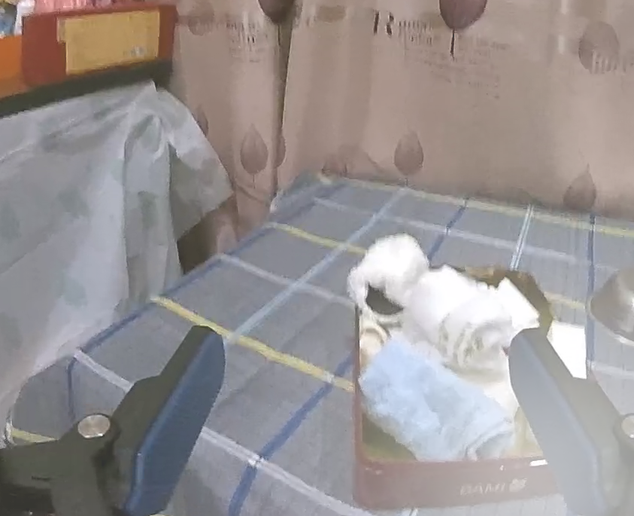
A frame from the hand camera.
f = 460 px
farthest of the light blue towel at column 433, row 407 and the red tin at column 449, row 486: The light blue towel.
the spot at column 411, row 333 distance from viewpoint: 35.7 centimetres.
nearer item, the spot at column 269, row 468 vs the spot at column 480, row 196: The spot at column 269, row 468.
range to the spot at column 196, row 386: 9.9 centimetres.
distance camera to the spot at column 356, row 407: 28.6 centimetres.
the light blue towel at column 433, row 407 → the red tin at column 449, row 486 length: 5.7 centimetres.
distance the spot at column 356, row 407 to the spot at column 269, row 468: 7.3 centimetres.
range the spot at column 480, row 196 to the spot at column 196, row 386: 68.8 centimetres.
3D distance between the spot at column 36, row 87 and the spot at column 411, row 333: 71.4 centimetres.
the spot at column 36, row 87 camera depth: 64.7 centimetres.
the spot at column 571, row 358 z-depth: 27.7 centimetres.
